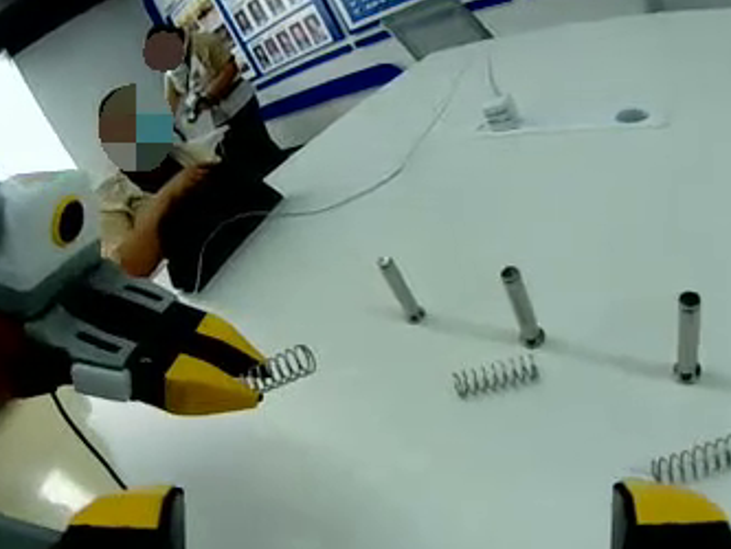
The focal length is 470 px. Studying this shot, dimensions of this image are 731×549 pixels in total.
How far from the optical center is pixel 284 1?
285.9cm

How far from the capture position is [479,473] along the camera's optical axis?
23.0 cm

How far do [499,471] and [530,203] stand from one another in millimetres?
266

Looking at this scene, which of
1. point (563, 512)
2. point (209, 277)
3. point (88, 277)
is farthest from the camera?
point (209, 277)

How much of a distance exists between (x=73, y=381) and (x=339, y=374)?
7.98 inches

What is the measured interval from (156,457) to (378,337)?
23.9cm

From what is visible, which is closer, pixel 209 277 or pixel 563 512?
pixel 563 512

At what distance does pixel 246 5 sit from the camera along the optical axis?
3090mm

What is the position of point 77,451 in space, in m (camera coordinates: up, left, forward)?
(-0.927, 1.543, 1.979)

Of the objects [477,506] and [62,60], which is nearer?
[477,506]

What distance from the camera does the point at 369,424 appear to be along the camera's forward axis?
0.972 ft

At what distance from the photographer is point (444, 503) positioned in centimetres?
22.5

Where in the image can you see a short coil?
(277,365)

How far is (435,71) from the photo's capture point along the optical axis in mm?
1013

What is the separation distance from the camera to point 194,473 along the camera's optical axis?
0.34 metres

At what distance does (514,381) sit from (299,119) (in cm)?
380.2

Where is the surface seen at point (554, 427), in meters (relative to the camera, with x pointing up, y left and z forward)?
(-0.084, -0.102, 0.229)

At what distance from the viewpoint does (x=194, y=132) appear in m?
2.43
